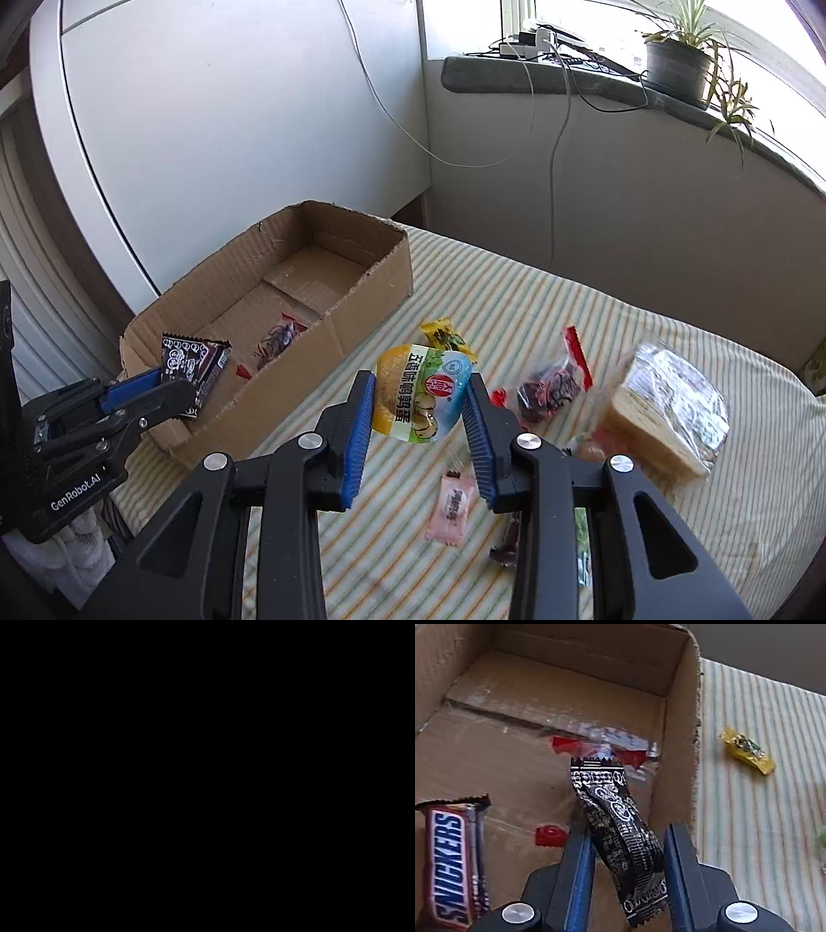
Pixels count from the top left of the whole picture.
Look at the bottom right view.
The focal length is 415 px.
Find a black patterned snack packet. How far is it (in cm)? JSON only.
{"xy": [619, 831], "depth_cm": 11.3}
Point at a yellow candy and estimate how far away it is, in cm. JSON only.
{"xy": [748, 751], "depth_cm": 29.7}
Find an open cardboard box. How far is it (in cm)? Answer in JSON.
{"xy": [692, 711], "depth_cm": 23.2}
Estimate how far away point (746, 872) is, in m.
0.225
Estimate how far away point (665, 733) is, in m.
0.286
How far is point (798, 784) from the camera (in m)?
0.295
